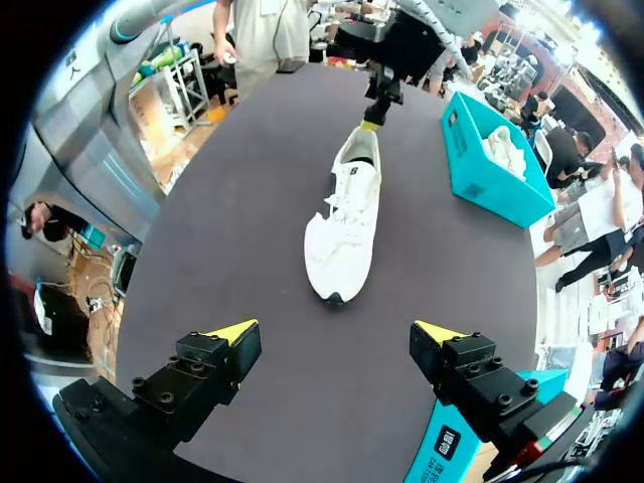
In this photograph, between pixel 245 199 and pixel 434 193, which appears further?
pixel 434 193

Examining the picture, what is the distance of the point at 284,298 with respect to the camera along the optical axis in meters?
0.32

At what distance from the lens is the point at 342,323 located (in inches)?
12.49

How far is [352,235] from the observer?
0.967 ft

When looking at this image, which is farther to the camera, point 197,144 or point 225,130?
point 197,144

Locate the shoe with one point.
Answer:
(347, 216)

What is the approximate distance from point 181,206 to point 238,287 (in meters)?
0.23

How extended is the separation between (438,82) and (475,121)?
1675 mm

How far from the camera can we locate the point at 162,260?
0.31m

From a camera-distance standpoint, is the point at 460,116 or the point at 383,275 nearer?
the point at 383,275

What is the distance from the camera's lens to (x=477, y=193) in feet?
1.36

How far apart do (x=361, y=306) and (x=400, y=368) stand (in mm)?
129

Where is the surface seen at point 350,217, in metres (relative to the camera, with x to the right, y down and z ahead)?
(0.020, -0.042, 0.297)

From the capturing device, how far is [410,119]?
0.55 meters

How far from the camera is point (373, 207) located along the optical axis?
1.014 feet

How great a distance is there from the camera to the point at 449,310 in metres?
0.34

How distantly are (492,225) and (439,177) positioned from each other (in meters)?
0.19

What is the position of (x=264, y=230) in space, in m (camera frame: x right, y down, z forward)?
(-0.128, -0.029, 0.358)
